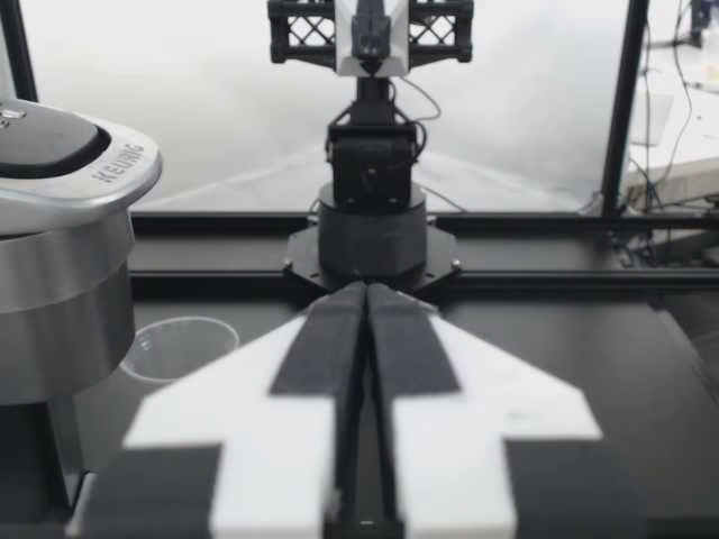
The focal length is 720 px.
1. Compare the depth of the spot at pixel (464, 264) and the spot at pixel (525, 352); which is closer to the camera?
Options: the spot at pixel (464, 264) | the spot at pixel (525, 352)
the spot at pixel (525, 352)
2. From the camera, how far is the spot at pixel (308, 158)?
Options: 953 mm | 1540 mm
953 mm
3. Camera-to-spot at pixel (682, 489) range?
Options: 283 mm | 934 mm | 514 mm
514 mm
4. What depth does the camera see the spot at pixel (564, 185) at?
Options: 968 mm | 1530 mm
968 mm
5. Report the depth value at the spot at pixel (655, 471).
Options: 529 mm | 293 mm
529 mm
